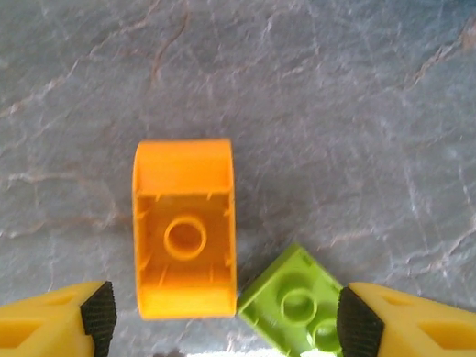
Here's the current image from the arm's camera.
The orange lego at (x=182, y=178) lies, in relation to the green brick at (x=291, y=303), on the left side of it in the image.
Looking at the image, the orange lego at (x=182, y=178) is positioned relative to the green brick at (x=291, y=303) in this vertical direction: up.
